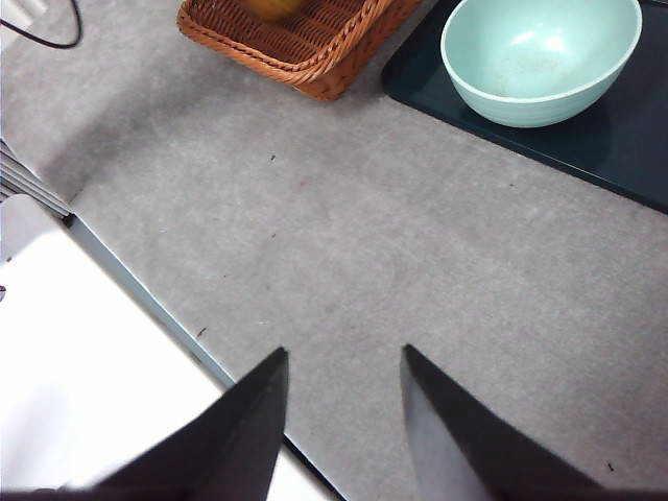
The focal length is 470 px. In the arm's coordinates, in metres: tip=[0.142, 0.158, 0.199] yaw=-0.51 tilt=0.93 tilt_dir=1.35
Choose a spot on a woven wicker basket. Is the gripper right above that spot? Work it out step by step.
Woven wicker basket: pixel (324, 52)
Where the gripper would land: (450, 445)
Error right in the picture ≈ -0.054 m
Error up in the picture ≈ 0.263 m
Picture right, in the arm's axes = (cos(yaw), sin(yaw)) = (cos(-0.51), sin(-0.51)) = (0.873, -0.488)
Picture up, in the arm's axes = (-sin(yaw), cos(yaw)) = (0.488, 0.873)
Move = error right × picture right + error up × picture up = -0.054 × (0.873, -0.488) + 0.263 × (0.488, 0.873) = (0.081, 0.256) m
New position = tip + move = (0.142, 0.158) + (0.081, 0.256) = (0.223, 0.414) m
Distance to move = √(0.081² + 0.256²) = 0.269 m
Lined up (within 0.02 m)? 0.269 ≥ 0.02, so no
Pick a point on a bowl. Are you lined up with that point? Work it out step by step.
Bowl: pixel (529, 63)
Where the gripper would land: (450, 445)
Error right in the picture ≈ 0.089 m
Error up in the picture ≈ 0.265 m
Picture right, in the arm's axes = (cos(yaw), sin(yaw)) = (cos(-0.51), sin(-0.51)) = (0.873, -0.488)
Picture up, in the arm's axes = (-sin(yaw), cos(yaw)) = (0.488, 0.873)
Move = error right × picture right + error up × picture up = 0.089 × (0.873, -0.488) + 0.265 × (0.488, 0.873) = (0.207, 0.188) m
New position = tip + move = (0.142, 0.158) + (0.207, 0.188) = (0.349, 0.346) m
Distance to move = √(0.207² + 0.188²) = 0.280 m
Lined up (within 0.02 m)? 0.280 ≥ 0.02, so no
